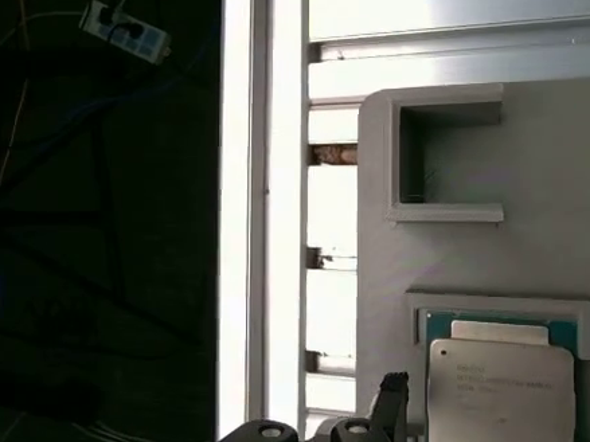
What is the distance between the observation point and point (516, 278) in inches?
5.33

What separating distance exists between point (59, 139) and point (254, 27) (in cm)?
99.9

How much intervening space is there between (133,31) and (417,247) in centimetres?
96.5

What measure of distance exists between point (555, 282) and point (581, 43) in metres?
0.06

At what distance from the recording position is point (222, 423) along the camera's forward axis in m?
0.18

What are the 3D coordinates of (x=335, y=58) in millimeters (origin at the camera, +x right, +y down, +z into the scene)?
(12, -50, 161)

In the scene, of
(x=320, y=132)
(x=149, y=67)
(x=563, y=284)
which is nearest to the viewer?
(x=563, y=284)

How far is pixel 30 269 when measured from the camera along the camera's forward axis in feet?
3.56

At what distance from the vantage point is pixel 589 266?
5.13 inches

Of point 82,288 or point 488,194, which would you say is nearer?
point 488,194

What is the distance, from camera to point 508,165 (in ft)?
0.45

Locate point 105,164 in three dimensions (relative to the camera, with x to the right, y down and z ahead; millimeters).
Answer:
(-362, -108, 1010)

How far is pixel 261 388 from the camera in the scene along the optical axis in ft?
0.58

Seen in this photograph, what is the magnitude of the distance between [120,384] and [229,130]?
973mm

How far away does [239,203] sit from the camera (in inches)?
6.58

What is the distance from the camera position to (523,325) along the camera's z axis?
0.13m

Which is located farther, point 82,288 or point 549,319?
point 82,288
